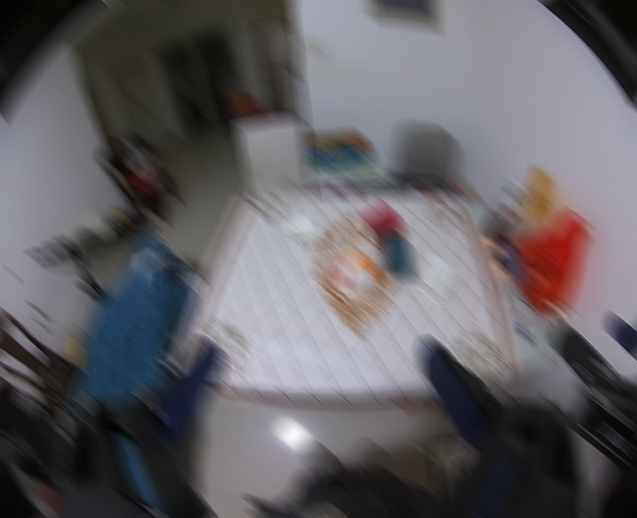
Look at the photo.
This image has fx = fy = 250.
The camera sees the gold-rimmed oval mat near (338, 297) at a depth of 630 millimeters.
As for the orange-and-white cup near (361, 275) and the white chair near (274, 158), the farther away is the white chair.
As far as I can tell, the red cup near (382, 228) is 698 millimeters from the camera.
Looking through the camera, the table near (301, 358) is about 535 millimeters away.
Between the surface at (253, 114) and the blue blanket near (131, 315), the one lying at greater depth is the surface at (253, 114).
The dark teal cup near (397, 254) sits 630 millimeters from the camera.
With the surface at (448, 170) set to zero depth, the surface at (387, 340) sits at -807 millimeters.
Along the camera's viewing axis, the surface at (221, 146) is 3145 millimeters out.
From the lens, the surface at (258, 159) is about 1379 millimeters away.
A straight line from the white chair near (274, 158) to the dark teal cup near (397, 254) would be 1109 millimeters long.
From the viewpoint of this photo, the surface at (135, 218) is 1919 millimeters away.
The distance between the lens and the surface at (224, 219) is 2034 millimeters.
